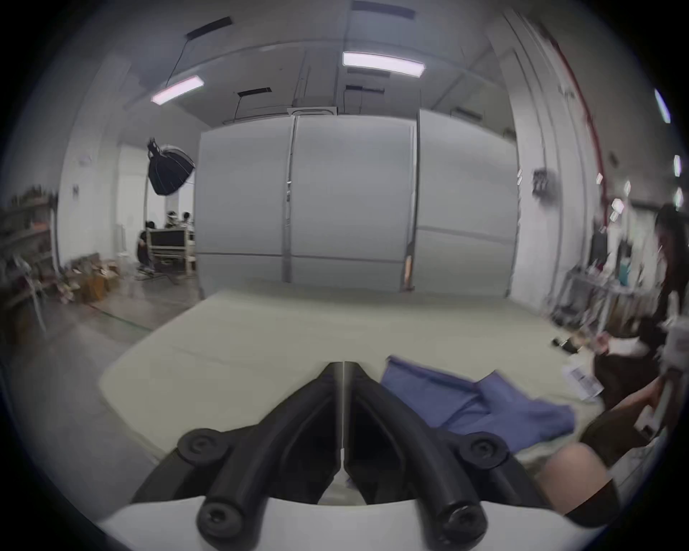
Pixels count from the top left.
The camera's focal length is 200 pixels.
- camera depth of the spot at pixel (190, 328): 0.6m
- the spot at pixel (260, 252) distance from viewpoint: 1.6m
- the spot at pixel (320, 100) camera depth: 3.2m
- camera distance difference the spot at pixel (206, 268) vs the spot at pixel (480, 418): 1.4m
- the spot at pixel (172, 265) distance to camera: 3.3m
